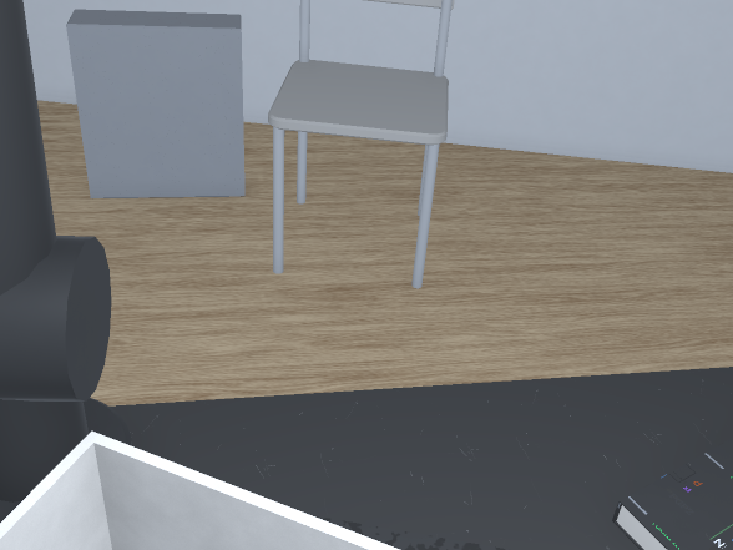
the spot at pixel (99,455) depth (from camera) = 487 mm
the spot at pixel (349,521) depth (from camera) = 591 mm
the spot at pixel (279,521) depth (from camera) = 451 mm
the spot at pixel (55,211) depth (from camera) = 2376 mm
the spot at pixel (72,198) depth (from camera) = 2438 mm
